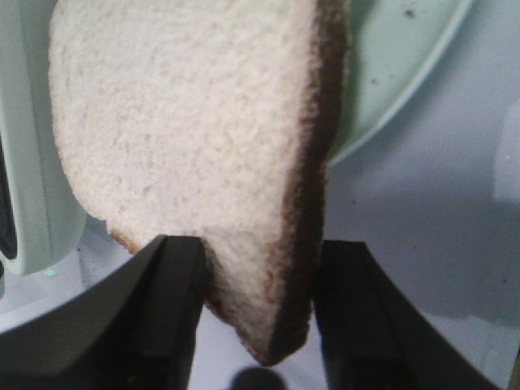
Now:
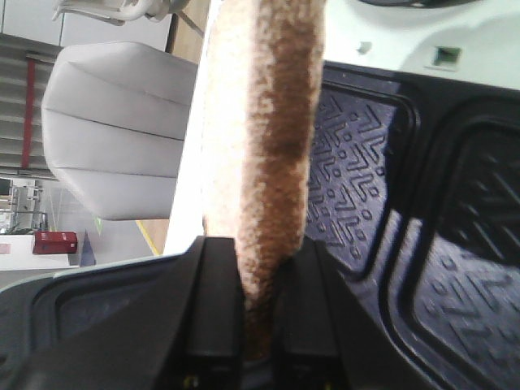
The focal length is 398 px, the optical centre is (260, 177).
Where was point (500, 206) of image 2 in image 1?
out of view
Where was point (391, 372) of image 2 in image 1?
on the gripper
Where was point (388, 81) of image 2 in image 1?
out of view
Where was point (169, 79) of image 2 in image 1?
out of view
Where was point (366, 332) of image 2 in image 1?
on the gripper
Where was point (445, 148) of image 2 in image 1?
out of view
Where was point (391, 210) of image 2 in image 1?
out of view
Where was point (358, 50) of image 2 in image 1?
out of view
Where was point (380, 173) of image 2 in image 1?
out of view
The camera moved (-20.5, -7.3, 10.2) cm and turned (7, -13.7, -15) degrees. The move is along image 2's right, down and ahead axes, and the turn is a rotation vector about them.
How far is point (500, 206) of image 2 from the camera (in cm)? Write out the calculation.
Same point in image 1: out of view, so can't triangulate
Depth by eye: about 17.6 cm
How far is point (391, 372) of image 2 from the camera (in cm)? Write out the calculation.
Same point in image 1: it moves with the camera, so can't triangulate
Depth by eye: about 6.9 cm
